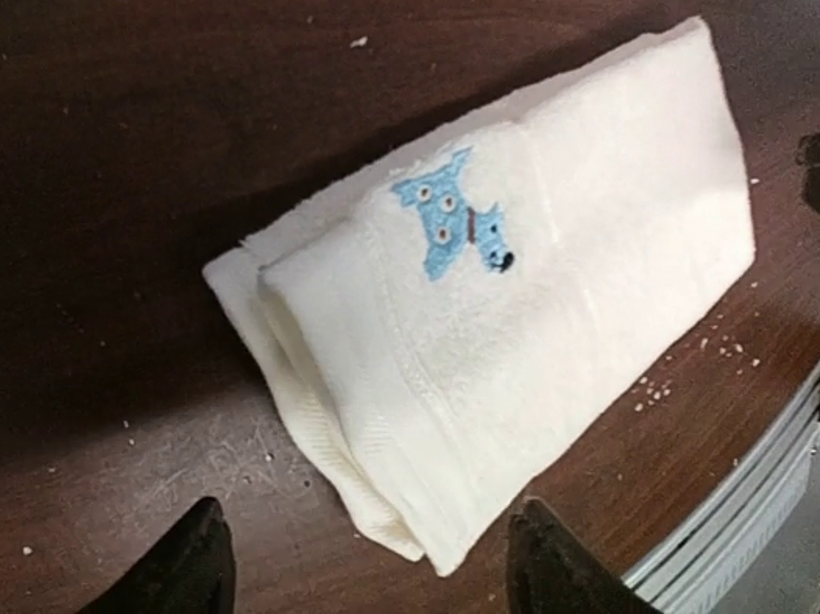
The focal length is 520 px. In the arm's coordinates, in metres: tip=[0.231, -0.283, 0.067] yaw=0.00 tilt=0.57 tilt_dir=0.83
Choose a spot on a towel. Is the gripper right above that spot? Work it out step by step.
Towel: pixel (440, 318)
Spot straight below the gripper: (292, 433)
Gap right in the picture ≈ 0.043 m
Gap up in the picture ≈ 0.033 m
Picture right, in the arm's axes = (cos(yaw), sin(yaw)) = (cos(0.00), sin(0.00)) = (1.000, 0.000)
Picture up, in the arm's axes = (-sin(yaw), cos(yaw)) = (0.000, 1.000)
Move = gap right * picture right + gap up * picture up = 0.043 * (1.000, 0.000) + 0.033 * (0.000, 1.000) = (0.043, 0.033) m
Target = tip + move = (0.231, -0.283) + (0.043, 0.033) = (0.274, -0.250) m
Length of the move = sqrt(0.043^2 + 0.033^2) = 0.054 m
Lined up (within 0.02 m)? 0.054 >= 0.02, so no
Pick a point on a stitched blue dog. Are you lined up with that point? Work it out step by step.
Stitched blue dog: pixel (451, 223)
Spot straight below the gripper: (292, 433)
Gap right in the picture ≈ 0.047 m
Gap up in the picture ≈ 0.062 m
Picture right, in the arm's axes = (cos(yaw), sin(yaw)) = (cos(0.00), sin(0.00)) = (1.000, 0.000)
Picture up, in the arm's axes = (-sin(yaw), cos(yaw)) = (0.000, 1.000)
Move = gap right * picture right + gap up * picture up = 0.047 * (1.000, 0.000) + 0.062 * (0.000, 1.000) = (0.047, 0.062) m
Target = tip + move = (0.231, -0.283) + (0.047, 0.062) = (0.278, -0.221) m
Length of the move = sqrt(0.047^2 + 0.062^2) = 0.078 m
Lined up (within 0.02 m)? 0.078 >= 0.02, so no
